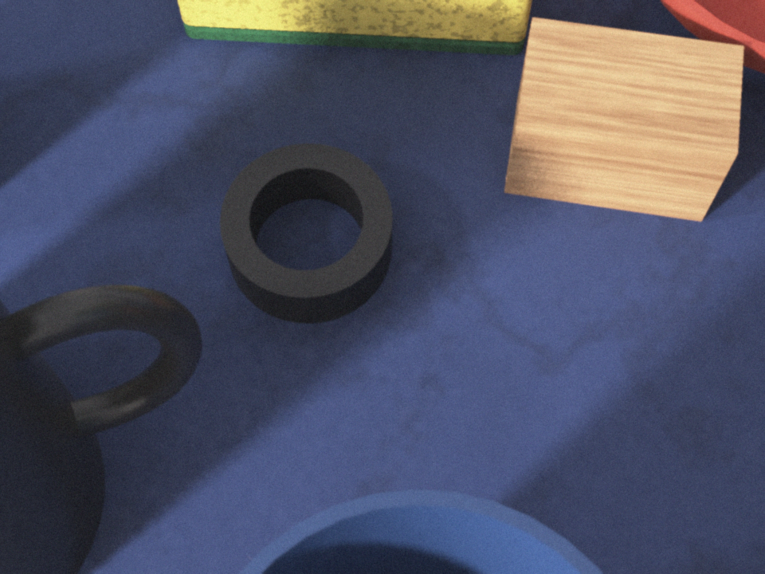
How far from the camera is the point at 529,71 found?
33.1 cm

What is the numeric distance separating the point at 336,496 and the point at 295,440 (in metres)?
0.02

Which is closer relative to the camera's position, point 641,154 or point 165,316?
point 165,316

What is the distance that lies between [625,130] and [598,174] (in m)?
0.02

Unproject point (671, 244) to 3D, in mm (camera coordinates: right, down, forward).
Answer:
(85, -13, 354)

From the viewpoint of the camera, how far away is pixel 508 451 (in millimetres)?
329

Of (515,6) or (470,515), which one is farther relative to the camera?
(515,6)

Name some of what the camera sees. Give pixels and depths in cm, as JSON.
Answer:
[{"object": "block", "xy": [625, 119], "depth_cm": 32.5}]

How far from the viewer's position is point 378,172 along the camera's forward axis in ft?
1.19

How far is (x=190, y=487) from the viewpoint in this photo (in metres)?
0.33

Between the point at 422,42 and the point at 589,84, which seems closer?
the point at 589,84

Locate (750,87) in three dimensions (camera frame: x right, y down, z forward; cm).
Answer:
(11.5, -6.2, 37.6)

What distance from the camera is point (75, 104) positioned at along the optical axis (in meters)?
0.37

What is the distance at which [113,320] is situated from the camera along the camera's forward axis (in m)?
0.26

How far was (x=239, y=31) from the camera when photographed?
37.8cm

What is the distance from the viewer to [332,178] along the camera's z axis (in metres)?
0.34

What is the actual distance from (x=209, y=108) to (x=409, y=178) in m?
0.07

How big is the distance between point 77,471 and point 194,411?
0.04 meters
